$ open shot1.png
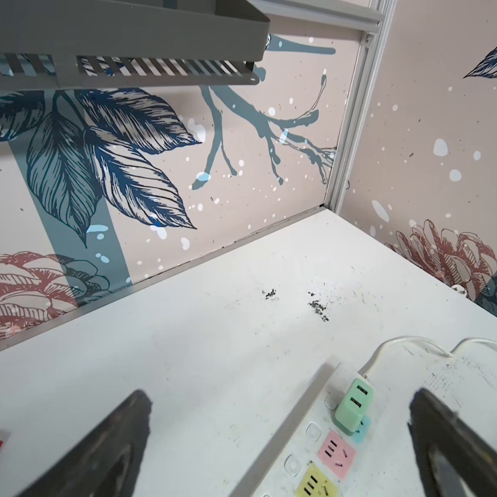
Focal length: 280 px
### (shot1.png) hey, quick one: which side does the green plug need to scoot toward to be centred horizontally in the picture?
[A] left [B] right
A

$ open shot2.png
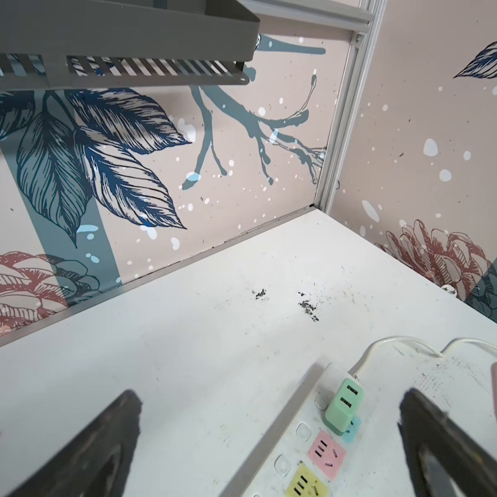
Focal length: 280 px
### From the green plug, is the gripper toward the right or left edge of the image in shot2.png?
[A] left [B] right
A

